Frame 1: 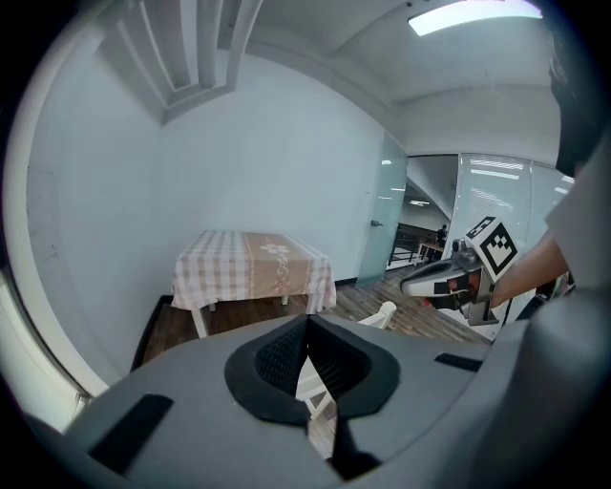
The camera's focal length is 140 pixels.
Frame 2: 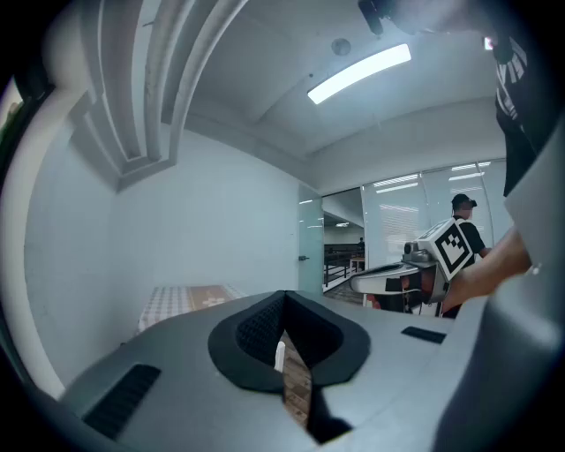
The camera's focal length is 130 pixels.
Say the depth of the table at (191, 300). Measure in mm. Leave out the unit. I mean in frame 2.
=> 806
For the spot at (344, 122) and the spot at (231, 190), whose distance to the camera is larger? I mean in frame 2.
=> spot at (344, 122)
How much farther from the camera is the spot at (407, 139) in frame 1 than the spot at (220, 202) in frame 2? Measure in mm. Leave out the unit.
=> 477
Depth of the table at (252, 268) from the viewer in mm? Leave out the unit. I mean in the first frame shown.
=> 666
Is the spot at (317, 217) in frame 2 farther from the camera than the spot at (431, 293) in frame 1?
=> yes
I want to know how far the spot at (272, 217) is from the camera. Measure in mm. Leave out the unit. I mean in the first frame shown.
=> 1322
